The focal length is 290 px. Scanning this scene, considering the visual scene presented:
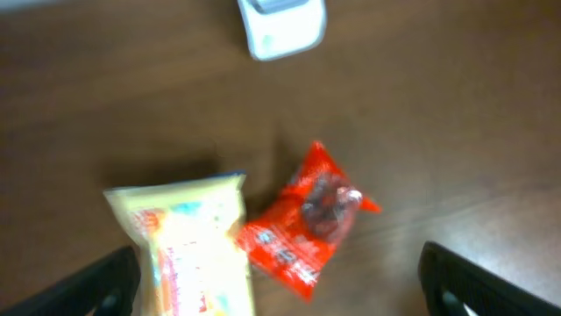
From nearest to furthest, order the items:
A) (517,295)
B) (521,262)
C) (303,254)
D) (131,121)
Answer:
(517,295)
(303,254)
(131,121)
(521,262)

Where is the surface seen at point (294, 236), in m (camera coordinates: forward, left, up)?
(0.311, -0.014, -0.085)

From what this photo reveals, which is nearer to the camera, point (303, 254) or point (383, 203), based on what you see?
point (303, 254)

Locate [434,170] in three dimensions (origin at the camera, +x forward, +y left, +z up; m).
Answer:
(0.372, -0.201, -0.016)

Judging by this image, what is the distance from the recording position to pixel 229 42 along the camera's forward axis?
0.36 metres

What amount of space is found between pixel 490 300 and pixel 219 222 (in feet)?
0.91

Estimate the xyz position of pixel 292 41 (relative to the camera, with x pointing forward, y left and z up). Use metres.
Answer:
(0.351, -0.014, 0.144)

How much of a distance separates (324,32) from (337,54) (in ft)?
0.11

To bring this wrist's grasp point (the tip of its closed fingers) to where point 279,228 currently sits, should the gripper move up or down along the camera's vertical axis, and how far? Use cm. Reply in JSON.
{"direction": "down", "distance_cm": 4.3}

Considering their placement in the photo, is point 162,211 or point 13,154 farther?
point 13,154

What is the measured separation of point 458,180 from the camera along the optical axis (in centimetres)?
37.4

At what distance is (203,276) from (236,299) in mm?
46

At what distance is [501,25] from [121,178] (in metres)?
0.55

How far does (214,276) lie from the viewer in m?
0.32

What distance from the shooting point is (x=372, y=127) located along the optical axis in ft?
1.21

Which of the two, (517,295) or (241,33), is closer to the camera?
(517,295)

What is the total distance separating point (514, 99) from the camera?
39.0 centimetres

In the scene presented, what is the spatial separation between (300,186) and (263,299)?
14.6cm

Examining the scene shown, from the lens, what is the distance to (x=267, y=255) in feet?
1.05

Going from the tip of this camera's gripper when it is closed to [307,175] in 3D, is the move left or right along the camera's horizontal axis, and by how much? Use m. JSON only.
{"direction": "right", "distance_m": 0.030}

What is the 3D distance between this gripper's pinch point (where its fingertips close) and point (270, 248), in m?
0.23

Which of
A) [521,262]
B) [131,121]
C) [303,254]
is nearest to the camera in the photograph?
[303,254]

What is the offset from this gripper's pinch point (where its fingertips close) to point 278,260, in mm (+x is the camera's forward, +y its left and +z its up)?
(226, 2, -81)

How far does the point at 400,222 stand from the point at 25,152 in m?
0.46

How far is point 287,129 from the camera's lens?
359mm

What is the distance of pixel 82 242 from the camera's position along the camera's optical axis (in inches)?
12.93

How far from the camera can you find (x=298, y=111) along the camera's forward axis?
36.2cm
